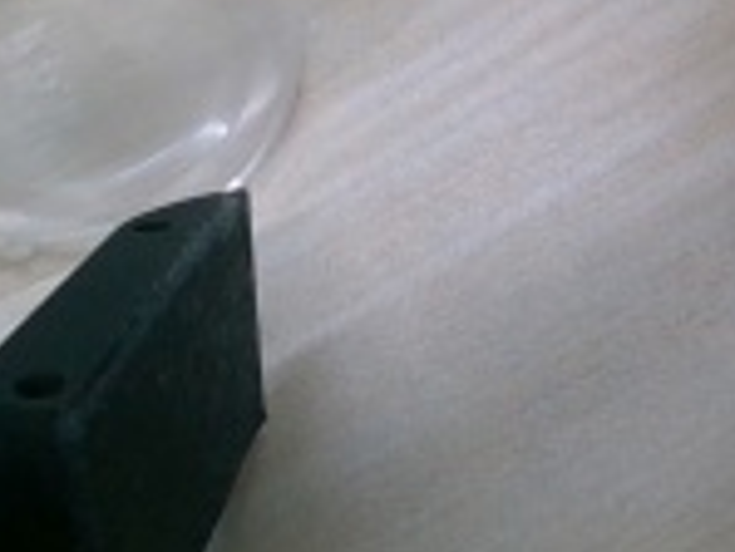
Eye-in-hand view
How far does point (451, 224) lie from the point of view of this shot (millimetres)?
116 mm.
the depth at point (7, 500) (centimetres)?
6.5 cm.
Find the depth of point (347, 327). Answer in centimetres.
11.2 cm.
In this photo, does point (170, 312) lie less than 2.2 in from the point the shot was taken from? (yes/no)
No.
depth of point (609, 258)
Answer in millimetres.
111 mm.
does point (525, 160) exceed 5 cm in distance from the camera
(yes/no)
Yes.
